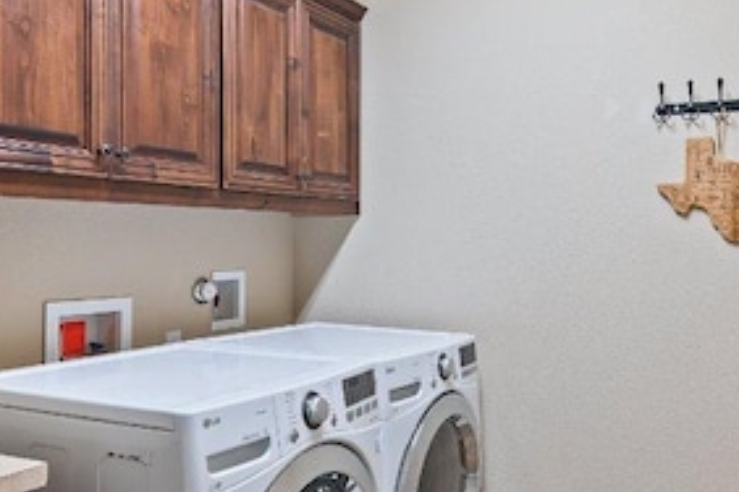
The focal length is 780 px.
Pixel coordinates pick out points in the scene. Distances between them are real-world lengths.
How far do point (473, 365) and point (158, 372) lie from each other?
1031 millimetres

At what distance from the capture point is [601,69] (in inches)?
99.6

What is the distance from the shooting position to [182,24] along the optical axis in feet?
7.12

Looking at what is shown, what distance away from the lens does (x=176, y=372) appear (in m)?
1.97

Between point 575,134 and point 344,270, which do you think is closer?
point 575,134

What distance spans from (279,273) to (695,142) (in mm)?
1625

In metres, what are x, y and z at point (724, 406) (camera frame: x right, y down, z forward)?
(1.12, 0.51, 2.31)

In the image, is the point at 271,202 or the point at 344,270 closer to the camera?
the point at 271,202

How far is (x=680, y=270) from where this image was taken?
7.83 feet

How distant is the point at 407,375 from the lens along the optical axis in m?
2.12

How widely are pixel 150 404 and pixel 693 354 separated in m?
1.67

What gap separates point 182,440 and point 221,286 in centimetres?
146

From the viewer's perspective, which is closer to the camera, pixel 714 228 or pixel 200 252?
pixel 714 228

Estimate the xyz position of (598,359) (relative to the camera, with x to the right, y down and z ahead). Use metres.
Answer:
(0.77, 0.38, 2.52)

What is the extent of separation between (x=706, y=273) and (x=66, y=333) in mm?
1899

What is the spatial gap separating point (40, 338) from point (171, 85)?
76cm

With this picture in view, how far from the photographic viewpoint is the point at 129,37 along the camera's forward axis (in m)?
2.00

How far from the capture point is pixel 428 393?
221cm

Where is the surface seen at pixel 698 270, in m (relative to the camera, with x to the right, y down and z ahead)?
(1.04, 0.08, 2.36)

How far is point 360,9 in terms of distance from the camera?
2.95 metres

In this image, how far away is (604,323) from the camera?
2509 mm
